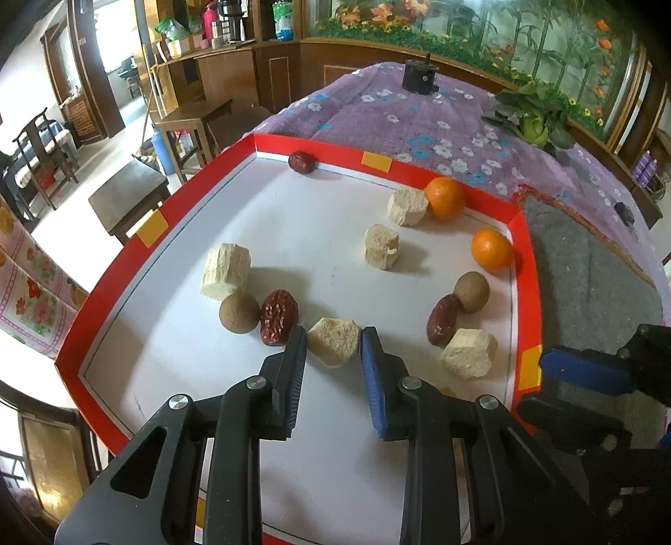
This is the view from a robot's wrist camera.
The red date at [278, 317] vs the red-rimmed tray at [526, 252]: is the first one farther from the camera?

No

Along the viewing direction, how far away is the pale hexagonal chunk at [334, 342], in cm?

11.7

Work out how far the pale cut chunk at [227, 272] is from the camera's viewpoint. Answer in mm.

124

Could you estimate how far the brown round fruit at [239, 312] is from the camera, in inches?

4.6

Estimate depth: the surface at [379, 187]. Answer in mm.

208

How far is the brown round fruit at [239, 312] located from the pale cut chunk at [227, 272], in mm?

22

